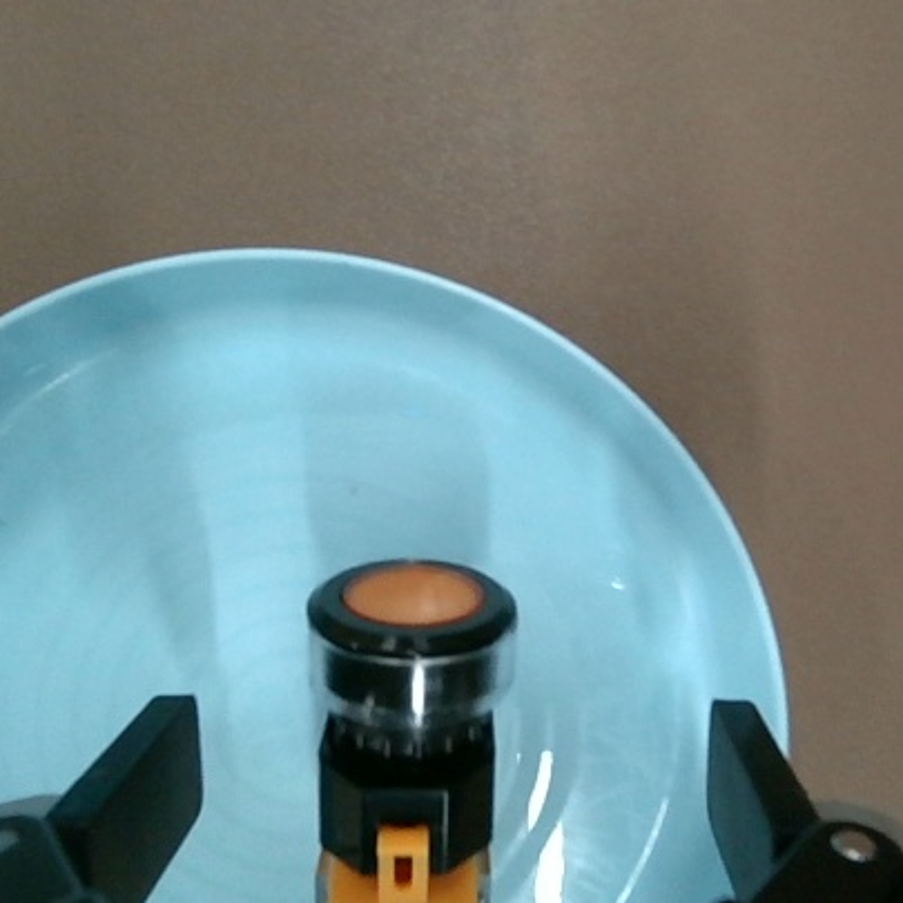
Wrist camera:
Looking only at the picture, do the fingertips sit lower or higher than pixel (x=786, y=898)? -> The fingertips are higher in the picture.
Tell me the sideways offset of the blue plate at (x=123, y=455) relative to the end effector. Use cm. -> 6.3 cm left, approximately.
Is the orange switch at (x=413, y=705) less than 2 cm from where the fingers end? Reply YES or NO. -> NO
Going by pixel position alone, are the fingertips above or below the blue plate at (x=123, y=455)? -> In the picture, the fingertips are below the blue plate at (x=123, y=455).
